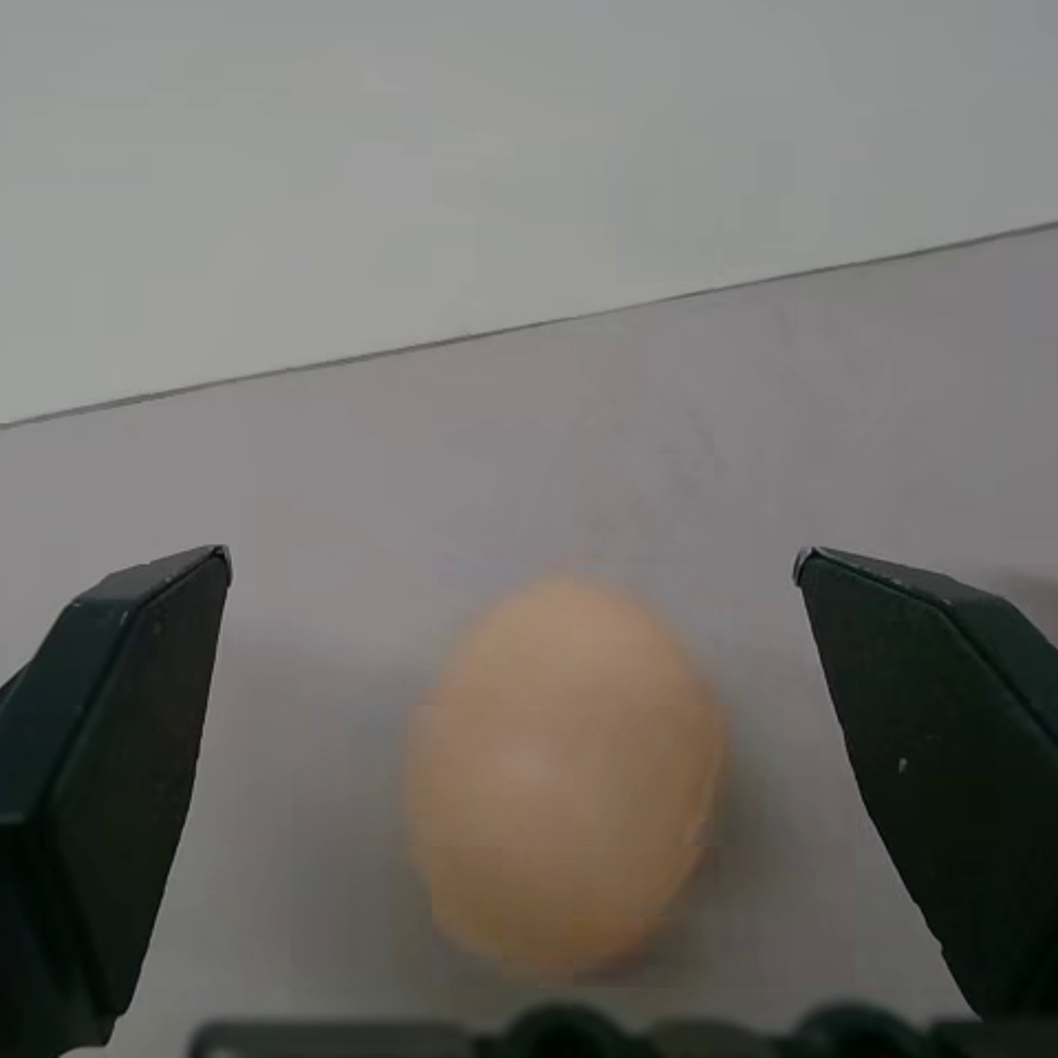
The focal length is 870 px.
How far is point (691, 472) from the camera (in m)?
0.159
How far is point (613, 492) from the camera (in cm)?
15.7
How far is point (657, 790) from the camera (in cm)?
10.2
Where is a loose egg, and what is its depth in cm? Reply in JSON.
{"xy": [565, 772], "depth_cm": 9.9}
